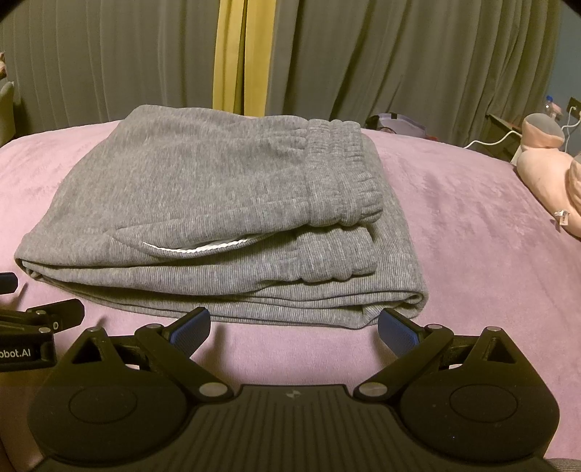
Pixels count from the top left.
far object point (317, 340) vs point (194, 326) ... Point (317, 340).
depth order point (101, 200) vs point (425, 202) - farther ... Point (425, 202).
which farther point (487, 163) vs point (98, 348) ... Point (487, 163).
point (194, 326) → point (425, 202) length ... 296 millimetres.
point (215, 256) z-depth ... 134 millimetres.
